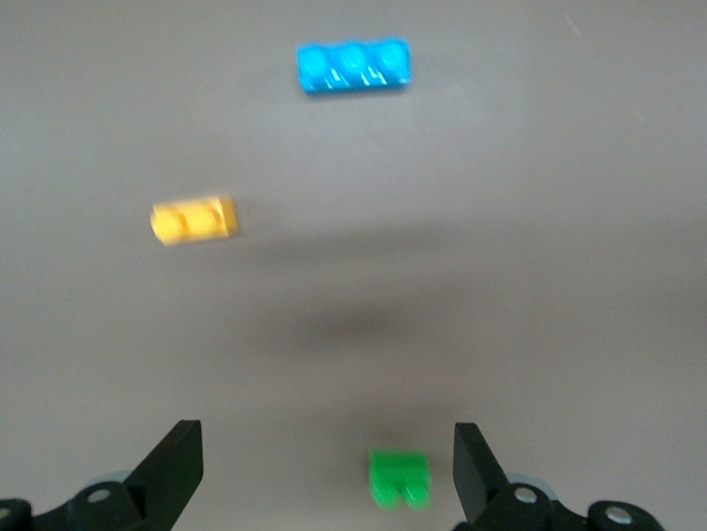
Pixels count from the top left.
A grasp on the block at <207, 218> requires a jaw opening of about 1.5 in.
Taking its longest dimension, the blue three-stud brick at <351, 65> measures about 3.6 in.
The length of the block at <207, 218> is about 2.9 in.
